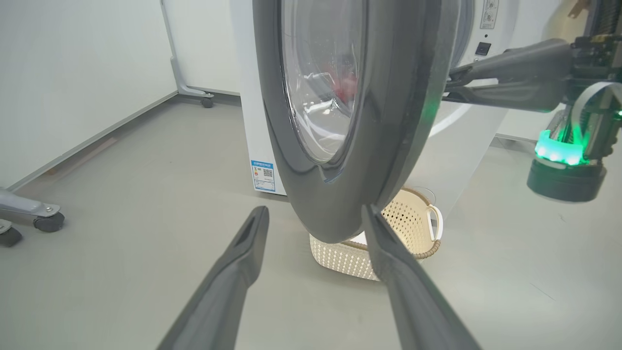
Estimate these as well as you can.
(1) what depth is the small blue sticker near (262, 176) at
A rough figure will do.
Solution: 68 centimetres.
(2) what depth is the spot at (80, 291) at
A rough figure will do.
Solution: 44 centimetres.
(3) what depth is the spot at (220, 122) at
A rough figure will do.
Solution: 106 centimetres.
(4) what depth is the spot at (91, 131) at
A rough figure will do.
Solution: 80 centimetres.
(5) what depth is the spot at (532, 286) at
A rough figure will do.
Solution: 53 centimetres.
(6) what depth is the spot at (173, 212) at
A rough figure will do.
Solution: 62 centimetres.
